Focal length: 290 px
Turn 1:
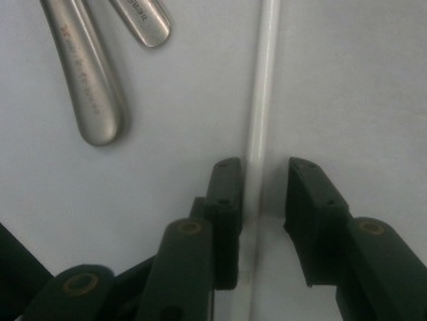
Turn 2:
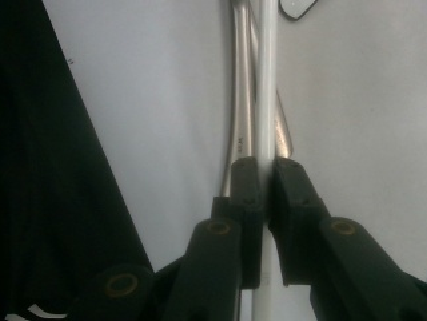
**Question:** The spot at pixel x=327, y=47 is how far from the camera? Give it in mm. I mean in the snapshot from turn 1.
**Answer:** around 99 mm

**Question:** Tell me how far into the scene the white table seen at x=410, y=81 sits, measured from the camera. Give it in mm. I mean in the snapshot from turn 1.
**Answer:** around 99 mm

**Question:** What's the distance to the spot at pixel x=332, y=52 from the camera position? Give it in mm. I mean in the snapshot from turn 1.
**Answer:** around 99 mm

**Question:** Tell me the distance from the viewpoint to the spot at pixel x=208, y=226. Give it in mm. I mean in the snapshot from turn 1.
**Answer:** around 68 mm

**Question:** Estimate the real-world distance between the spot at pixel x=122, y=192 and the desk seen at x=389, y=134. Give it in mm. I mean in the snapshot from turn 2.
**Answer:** around 161 mm

